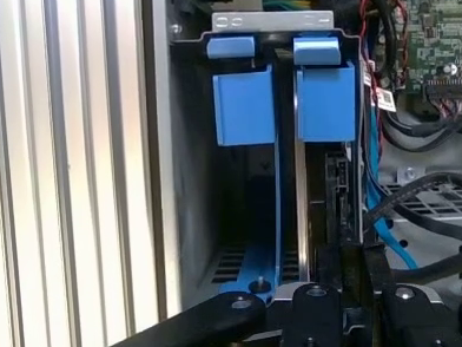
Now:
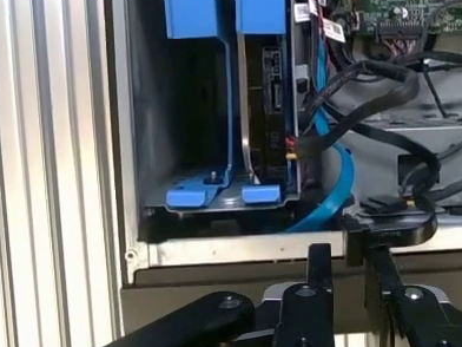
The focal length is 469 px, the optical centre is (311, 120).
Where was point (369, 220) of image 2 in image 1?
out of view
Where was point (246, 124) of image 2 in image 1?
[305, 242]
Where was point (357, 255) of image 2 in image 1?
out of view
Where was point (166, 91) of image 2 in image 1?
[204, 178]
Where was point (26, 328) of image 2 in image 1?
out of view
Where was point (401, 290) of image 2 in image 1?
on the gripper
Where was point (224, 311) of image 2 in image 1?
on the gripper
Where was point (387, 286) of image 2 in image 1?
on the gripper
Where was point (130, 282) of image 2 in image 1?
out of view
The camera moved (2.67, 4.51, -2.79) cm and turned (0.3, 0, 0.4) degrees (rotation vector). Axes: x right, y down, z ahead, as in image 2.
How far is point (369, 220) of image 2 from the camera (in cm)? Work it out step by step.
Same point in image 1: out of view, so can't triangulate
Depth by eye ≈ 17.7 cm
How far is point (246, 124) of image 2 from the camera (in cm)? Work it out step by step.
Same point in image 1: (305, 242)
Lens distortion: small
With the camera's turn undone = (305, 242) rotated by (-0.3, 0, -0.4) degrees = (306, 245)
Shift in y = 245 - 124 = 121 px
Pixels from centre = 245 - 120 = 125 px
Depth = (focal length * move down - pixels from centre * move ahead) / shift = (469 * 4.51 - 125 * (-2.79)) / 121 = (2115.19 - (-348.75)) / 121 = 2463.94 / 121 = 20.4 cm
